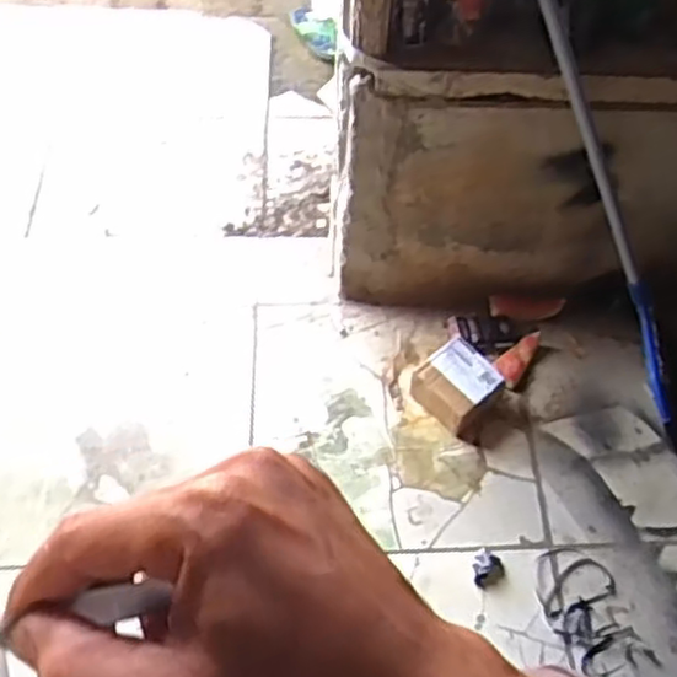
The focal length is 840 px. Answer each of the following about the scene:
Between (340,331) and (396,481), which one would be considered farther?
(340,331)

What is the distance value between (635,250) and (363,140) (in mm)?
444

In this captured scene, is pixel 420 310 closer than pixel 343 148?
No

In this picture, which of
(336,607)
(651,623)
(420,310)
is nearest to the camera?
(336,607)

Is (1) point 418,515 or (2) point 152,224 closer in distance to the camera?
(1) point 418,515

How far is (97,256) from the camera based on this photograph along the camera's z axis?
4.568ft

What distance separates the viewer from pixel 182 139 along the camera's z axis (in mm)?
1578

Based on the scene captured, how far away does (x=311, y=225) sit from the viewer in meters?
1.45

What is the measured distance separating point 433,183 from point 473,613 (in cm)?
56.0

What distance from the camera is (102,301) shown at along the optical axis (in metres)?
1.34

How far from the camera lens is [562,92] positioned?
3.247ft

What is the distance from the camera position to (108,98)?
163.8 cm

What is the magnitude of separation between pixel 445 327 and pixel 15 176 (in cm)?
82.3

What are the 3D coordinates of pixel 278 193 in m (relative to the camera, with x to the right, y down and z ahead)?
(-0.108, -0.263, 1.511)

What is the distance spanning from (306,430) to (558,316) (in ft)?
1.45

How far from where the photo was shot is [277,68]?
1684mm

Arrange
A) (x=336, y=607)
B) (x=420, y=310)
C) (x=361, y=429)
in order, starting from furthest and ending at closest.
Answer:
(x=420, y=310) → (x=361, y=429) → (x=336, y=607)

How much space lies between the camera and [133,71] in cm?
169.0

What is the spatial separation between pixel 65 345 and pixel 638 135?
34.29 inches

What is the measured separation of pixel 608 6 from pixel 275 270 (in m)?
0.65

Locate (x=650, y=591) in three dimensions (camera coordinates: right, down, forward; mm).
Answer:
(403, 324, 1090)

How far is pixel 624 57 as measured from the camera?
99.7 centimetres

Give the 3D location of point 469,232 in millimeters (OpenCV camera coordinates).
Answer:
(193, -155, 1213)
